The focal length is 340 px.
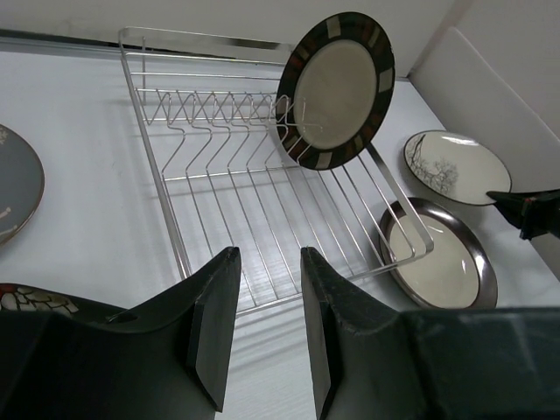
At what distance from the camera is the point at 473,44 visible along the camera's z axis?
2.581ft

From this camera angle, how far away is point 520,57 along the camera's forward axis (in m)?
0.71

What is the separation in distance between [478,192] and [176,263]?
22.36 inches

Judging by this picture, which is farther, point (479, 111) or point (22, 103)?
point (479, 111)

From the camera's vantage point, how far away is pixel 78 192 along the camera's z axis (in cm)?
40.9

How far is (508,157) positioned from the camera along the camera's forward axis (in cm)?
75.5

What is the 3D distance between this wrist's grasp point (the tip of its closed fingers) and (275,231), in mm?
333

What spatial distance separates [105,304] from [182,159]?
0.23 meters

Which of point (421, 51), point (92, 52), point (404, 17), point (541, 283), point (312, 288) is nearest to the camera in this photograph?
point (312, 288)

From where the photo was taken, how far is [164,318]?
0.07 metres

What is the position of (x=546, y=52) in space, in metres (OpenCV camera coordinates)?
(0.524, -0.321, 0.673)

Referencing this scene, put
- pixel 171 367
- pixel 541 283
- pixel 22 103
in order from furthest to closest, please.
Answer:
pixel 541 283 → pixel 22 103 → pixel 171 367

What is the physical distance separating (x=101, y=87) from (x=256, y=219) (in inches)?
12.16

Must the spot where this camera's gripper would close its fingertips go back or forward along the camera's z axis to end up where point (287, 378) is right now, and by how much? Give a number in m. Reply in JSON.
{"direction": "forward", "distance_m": 0.234}

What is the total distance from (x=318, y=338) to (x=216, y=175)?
437 millimetres

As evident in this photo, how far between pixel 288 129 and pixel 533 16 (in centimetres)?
57.4

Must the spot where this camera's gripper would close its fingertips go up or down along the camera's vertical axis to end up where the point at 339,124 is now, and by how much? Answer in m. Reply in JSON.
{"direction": "up", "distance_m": 0.142}

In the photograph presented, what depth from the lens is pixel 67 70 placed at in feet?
1.66

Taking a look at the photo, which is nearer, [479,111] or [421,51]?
[479,111]

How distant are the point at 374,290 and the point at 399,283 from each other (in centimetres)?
3.8

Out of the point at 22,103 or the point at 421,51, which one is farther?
the point at 421,51

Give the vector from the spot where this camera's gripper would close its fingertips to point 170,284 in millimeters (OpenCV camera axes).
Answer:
(-123, 64, 242)

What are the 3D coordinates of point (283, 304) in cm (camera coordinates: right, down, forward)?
(0.2, 11.3, 43.0)

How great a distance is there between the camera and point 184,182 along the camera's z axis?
472mm

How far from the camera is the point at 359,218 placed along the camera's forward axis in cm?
55.7

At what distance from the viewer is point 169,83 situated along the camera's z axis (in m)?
0.57

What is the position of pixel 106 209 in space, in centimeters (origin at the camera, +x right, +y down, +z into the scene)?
(-21.3, -0.6, 41.1)
